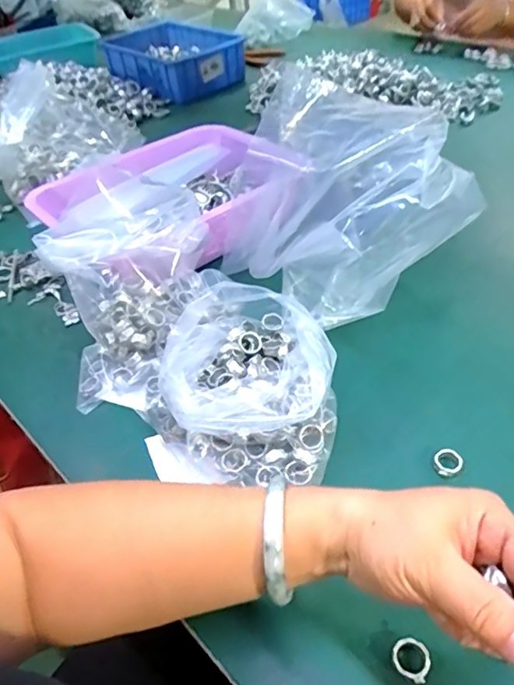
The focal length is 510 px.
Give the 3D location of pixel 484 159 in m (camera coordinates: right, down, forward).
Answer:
(0.330, -0.267, 0.747)

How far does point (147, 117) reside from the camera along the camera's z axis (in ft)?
3.292

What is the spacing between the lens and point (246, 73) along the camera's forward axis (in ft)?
3.688

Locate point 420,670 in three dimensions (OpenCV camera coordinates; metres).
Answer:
(0.093, 0.186, 0.292)

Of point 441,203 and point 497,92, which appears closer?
point 441,203

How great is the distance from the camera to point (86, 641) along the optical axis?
0.296 meters

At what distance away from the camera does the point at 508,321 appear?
1.650ft

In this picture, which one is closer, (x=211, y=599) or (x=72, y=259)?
(x=211, y=599)

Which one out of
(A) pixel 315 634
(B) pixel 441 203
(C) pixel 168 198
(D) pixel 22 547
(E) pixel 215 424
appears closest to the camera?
(D) pixel 22 547

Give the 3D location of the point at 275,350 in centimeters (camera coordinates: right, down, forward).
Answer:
(1.6, 0.7, 44.4)

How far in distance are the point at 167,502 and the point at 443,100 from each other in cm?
86.0

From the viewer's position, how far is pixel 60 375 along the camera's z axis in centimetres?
49.9

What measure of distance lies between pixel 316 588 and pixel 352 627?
0.100 feet

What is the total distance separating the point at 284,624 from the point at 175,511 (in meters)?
0.106

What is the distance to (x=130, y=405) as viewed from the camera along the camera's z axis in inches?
18.77

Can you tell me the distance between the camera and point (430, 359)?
1.555ft

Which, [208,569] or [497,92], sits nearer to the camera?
[208,569]

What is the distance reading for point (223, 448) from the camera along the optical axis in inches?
15.87

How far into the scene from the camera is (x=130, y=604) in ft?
0.934

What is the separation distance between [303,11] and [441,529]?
1378 millimetres

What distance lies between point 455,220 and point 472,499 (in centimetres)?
32.8

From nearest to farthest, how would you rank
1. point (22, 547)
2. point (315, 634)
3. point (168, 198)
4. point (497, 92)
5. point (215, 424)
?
point (22, 547), point (315, 634), point (215, 424), point (168, 198), point (497, 92)

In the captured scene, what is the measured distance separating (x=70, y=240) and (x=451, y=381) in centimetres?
34.8
